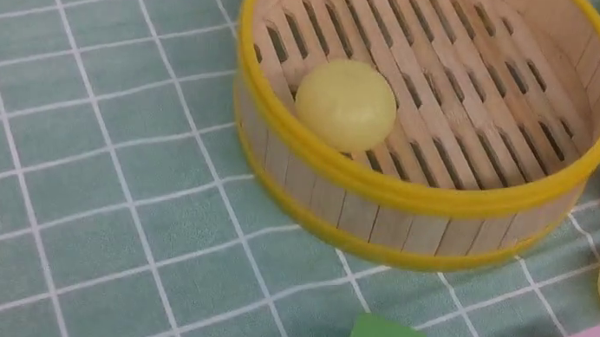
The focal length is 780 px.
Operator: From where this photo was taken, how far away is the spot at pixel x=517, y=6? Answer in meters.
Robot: 0.508
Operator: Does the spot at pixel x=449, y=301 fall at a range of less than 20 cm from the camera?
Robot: No.
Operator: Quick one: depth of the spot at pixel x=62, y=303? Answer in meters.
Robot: 0.392
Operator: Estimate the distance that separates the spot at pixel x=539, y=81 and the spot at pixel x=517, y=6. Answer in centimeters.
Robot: 5.4
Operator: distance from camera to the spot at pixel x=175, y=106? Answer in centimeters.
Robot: 47.7
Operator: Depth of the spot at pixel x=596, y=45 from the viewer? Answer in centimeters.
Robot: 46.3
